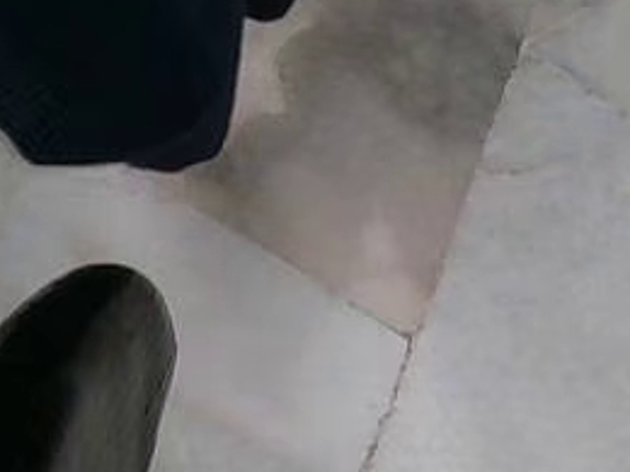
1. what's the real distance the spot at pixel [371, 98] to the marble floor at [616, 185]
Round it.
About 19 cm
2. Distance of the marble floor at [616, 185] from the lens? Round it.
About 70 cm
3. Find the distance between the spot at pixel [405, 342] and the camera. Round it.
About 67 cm
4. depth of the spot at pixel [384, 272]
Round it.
About 68 cm
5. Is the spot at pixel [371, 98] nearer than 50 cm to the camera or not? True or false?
False
